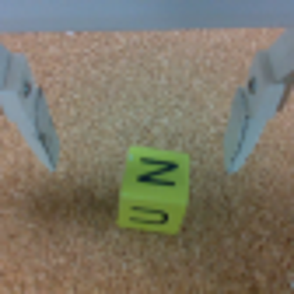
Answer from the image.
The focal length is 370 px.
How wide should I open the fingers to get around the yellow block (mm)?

I'd estimate 32 millimeters.

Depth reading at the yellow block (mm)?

Roughly 187 millimeters from the viewpoint.

